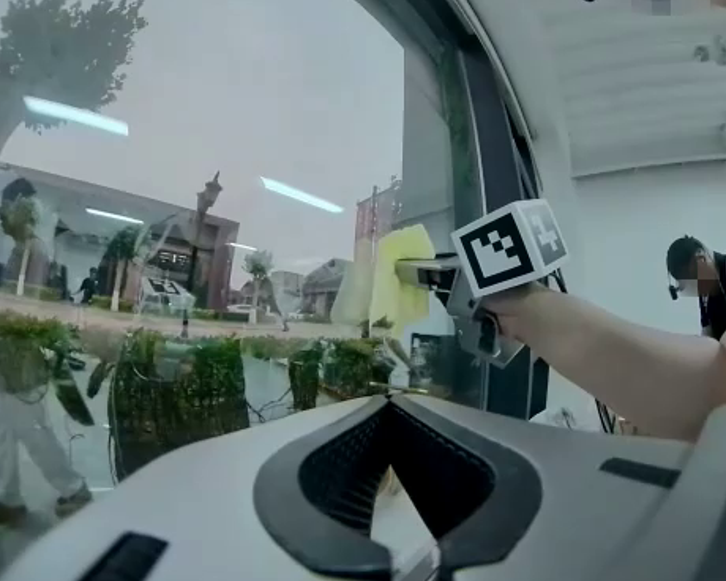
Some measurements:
Input: Estimate how far from the lens pixel <377, 259> is.
Output: 30.5 cm
Input: Determine whether pixel <507, 262> is positioned at a distance of less than 6.8 cm from the camera. True or false?
Output: False
Input: am i right that pixel <452, 266> is further from camera than pixel <513, 207>
True or false?
Output: True
Input: How far is pixel <464, 365> from where the picture was taken?
Output: 61.8 cm
Input: Looking from the camera, how much further away is pixel <531, 90> than pixel <428, 302>?
Output: 63.6 cm
Input: Q: distance between pixel <428, 302> and pixel <507, 262>?
Output: 16.3 cm
